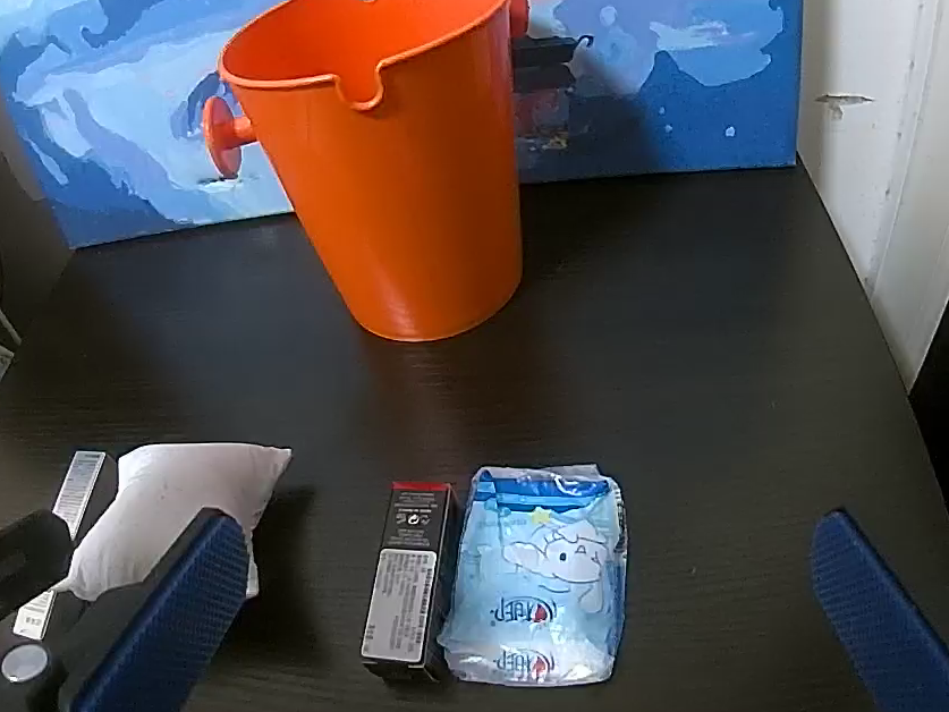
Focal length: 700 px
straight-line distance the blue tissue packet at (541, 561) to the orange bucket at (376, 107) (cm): 16.2
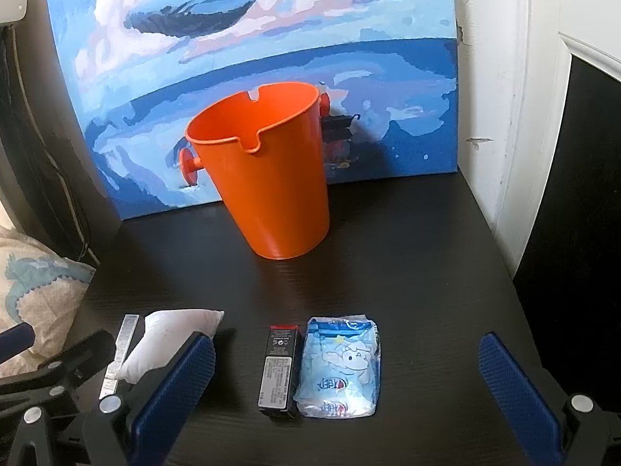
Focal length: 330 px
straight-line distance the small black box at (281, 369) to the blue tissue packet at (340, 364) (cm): 4.3
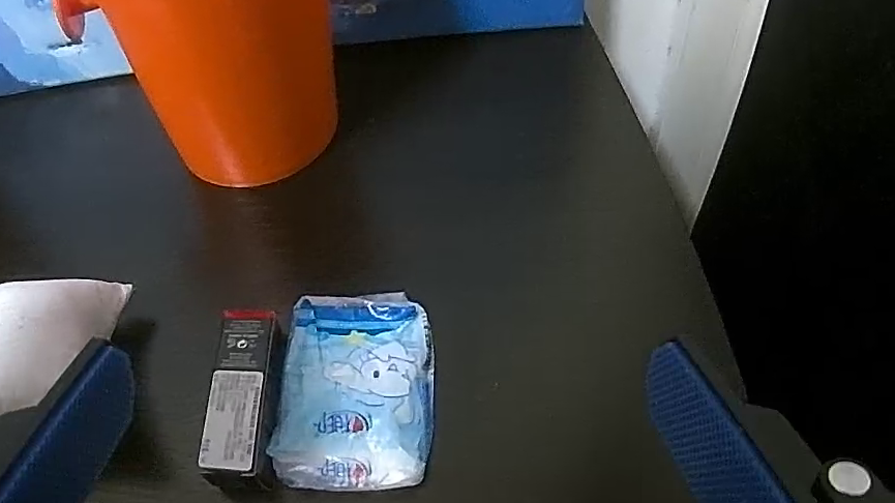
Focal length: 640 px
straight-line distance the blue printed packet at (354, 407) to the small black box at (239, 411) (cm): 4.2
